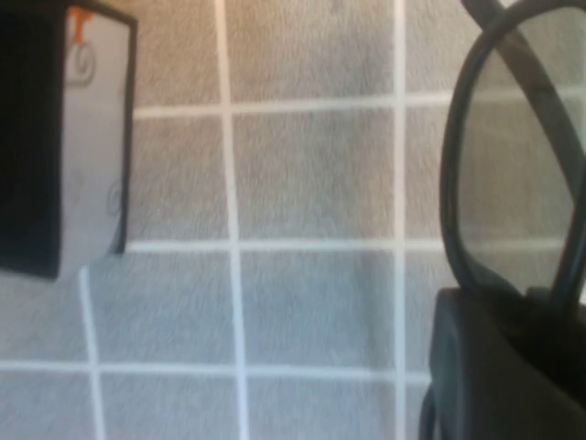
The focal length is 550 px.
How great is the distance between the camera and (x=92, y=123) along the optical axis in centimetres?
14.4

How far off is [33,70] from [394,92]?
91 mm

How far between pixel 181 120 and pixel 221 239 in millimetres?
37

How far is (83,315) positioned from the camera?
0.179 m

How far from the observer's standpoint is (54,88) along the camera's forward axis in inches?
5.03

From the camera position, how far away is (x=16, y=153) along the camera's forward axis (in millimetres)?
132

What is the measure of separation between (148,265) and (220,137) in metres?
0.046

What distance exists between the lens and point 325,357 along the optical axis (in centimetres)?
17.0

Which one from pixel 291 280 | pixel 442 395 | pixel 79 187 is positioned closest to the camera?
pixel 442 395

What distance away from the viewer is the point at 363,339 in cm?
16.7

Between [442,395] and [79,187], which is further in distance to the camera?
[79,187]

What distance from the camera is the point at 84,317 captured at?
0.179 meters

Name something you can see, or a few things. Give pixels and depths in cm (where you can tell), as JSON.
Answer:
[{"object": "glasses", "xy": [475, 166]}, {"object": "case", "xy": [64, 137], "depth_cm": 13.3}]

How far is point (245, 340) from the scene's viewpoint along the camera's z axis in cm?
17.3

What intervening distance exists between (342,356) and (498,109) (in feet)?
0.274

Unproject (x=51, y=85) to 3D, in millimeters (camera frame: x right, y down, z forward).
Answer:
(-54, -32, 128)

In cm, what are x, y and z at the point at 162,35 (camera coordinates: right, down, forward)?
(-3.5, -5.5, 15.9)

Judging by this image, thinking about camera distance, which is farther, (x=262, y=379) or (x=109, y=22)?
(x=262, y=379)
